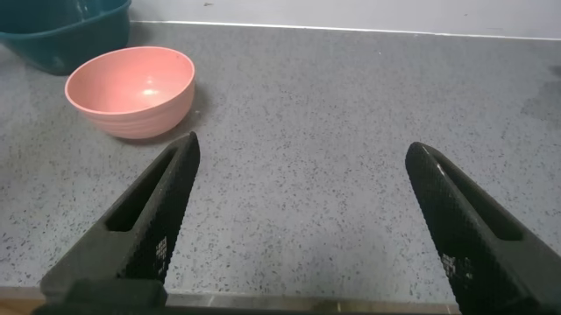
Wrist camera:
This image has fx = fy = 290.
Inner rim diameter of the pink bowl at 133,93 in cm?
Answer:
15
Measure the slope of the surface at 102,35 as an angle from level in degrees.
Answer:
75
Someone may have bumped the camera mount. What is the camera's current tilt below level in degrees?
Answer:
45
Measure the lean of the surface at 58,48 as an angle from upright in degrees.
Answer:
20
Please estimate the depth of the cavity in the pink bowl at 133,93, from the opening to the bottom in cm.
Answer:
6
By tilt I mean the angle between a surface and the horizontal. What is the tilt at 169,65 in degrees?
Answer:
66
